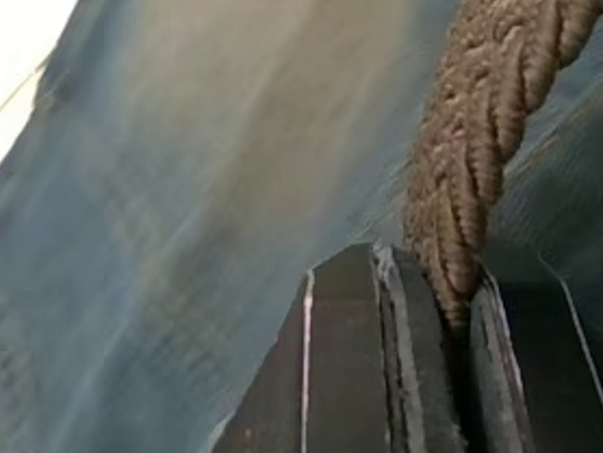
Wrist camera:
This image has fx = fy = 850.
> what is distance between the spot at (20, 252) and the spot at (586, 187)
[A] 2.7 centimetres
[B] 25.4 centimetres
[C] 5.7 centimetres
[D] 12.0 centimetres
B
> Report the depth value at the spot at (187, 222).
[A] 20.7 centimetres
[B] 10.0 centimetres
A
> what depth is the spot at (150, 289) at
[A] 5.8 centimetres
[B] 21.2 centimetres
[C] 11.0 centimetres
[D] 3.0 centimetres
B
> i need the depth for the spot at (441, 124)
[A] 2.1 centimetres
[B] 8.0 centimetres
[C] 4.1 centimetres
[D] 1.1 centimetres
B
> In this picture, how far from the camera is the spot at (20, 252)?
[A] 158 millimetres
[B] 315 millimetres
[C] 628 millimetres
B
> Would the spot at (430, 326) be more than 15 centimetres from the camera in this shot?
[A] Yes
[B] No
B
